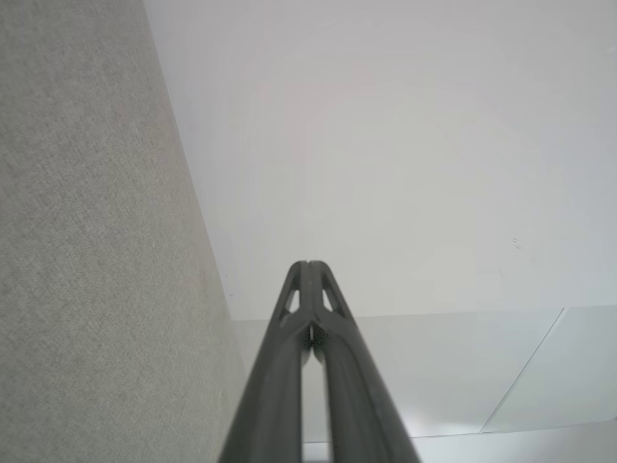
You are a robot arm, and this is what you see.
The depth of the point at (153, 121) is 30.1 centimeters.
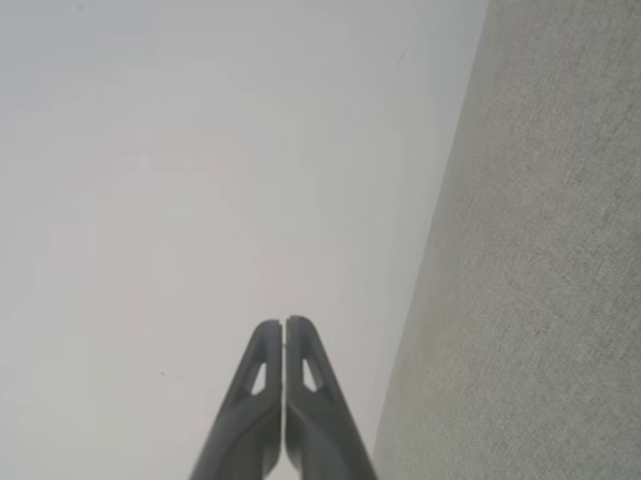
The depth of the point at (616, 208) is 19.4 centimeters.
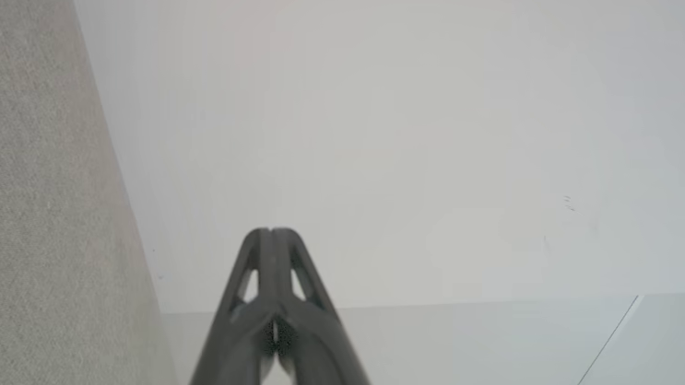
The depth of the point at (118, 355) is 37.9 centimeters.
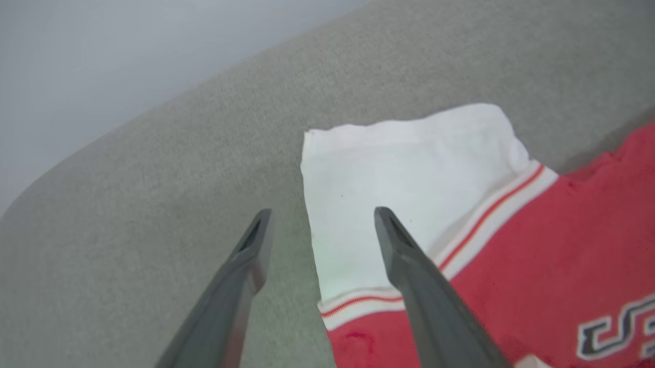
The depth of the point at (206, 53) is 33.4 centimeters.
